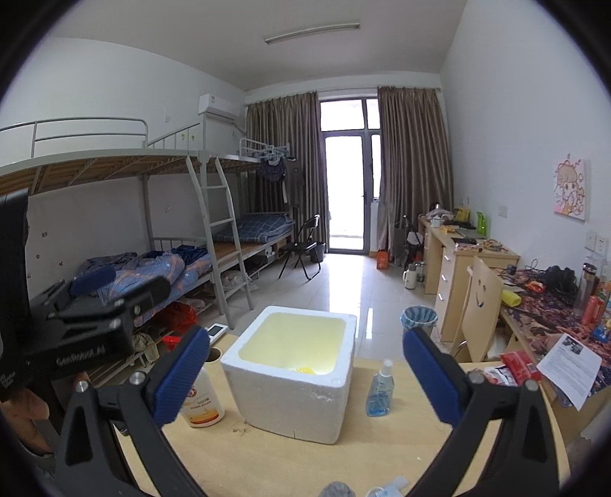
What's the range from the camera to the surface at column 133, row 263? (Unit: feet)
approximately 5.2 feet
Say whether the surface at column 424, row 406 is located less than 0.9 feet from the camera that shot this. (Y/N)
N
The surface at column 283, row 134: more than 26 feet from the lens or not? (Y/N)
N
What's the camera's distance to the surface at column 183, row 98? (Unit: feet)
approximately 7.5 feet
